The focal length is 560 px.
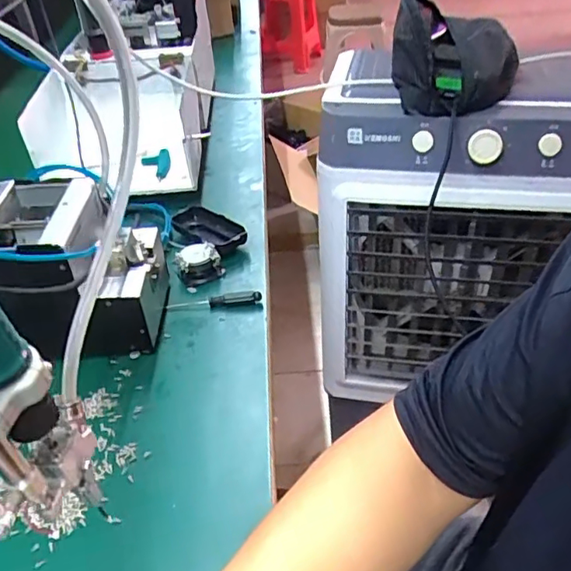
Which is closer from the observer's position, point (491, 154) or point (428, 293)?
point (491, 154)

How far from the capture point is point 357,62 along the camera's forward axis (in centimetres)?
82.1

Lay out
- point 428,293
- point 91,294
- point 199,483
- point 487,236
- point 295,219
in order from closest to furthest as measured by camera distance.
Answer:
point 91,294
point 199,483
point 487,236
point 428,293
point 295,219

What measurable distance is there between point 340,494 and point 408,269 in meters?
0.48

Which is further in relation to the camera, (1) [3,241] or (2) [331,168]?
(2) [331,168]

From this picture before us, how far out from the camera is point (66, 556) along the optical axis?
0.43m

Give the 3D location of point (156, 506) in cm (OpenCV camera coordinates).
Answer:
(-10.9, 18.6, 46.6)

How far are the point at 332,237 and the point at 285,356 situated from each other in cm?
96.8

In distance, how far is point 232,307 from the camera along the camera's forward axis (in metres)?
0.63

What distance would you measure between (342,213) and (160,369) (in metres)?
0.33

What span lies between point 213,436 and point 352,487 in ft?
0.62

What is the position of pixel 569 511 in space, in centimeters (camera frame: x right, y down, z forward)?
(15.2, 12.2, 29.3)

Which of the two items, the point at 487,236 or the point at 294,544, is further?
the point at 487,236

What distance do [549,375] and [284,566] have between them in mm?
193

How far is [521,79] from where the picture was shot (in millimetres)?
747

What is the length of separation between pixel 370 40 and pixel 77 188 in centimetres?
207.2

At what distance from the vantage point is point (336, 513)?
35.1cm

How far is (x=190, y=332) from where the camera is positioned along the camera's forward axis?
611 mm

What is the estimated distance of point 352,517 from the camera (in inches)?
13.81

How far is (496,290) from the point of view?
0.81 m

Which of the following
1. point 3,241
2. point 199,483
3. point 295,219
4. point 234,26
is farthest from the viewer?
point 295,219

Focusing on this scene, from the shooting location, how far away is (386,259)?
77.8 centimetres

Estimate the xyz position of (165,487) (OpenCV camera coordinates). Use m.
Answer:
(-0.104, 0.174, 0.476)
